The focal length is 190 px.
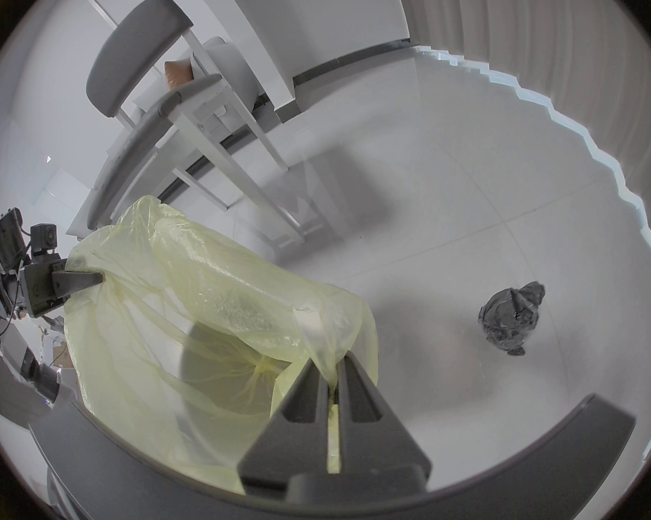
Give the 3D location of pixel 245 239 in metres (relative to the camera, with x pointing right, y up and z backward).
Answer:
(-0.288, 0.073, -0.644)

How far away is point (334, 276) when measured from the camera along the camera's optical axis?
1.487ft

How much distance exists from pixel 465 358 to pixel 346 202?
0.477m

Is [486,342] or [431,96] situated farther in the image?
[431,96]

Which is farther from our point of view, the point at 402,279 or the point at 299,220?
the point at 299,220

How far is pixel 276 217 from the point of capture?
42.3 centimetres

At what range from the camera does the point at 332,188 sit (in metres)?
0.572

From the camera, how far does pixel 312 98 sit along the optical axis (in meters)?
0.991

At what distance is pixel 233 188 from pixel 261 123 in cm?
65.8

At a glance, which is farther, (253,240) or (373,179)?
(253,240)

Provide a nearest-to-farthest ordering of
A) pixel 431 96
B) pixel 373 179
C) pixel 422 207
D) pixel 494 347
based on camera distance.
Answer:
pixel 494 347, pixel 422 207, pixel 373 179, pixel 431 96

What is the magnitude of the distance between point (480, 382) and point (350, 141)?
80.9 cm

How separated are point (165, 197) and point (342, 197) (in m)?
1.774

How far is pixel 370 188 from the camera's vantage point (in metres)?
0.513

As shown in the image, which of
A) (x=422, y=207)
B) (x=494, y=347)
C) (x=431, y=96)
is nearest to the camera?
(x=494, y=347)

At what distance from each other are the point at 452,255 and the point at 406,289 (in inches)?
4.99

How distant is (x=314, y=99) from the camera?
96.7 cm

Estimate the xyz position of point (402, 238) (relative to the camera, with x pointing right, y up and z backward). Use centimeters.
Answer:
(17.9, 4.9, -42.0)

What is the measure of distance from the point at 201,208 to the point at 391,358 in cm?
112.1

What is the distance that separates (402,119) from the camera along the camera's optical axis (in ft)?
1.933

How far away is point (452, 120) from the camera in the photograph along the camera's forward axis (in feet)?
1.634

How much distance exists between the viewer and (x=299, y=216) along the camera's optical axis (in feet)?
1.900

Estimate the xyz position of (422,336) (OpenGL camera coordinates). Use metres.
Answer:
(0.188, -0.150, -0.328)
